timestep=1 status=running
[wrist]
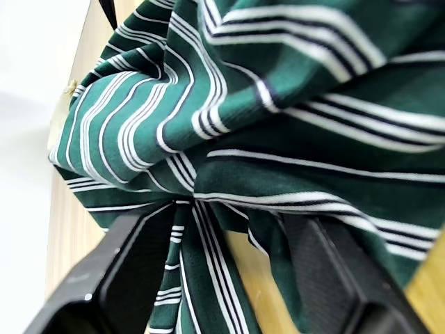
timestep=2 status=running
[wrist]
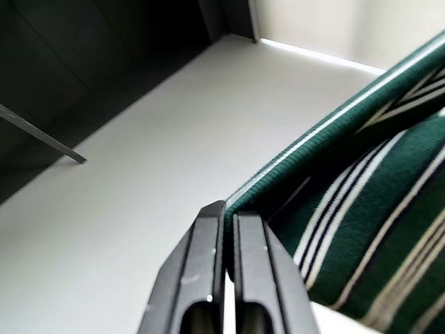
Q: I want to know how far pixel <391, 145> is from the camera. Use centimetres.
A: 8.7 centimetres
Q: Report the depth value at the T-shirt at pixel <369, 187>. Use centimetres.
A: 8.9 centimetres
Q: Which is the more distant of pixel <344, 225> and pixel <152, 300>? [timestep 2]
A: Pixel <344, 225>
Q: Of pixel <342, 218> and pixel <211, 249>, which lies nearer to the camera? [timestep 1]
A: Pixel <342, 218>
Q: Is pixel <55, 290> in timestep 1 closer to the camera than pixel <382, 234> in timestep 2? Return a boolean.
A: True
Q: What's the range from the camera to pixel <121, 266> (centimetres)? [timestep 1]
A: 5.6 centimetres
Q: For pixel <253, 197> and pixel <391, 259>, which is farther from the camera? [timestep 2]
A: Pixel <391, 259>
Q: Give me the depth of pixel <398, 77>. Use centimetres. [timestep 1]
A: 6.4 centimetres
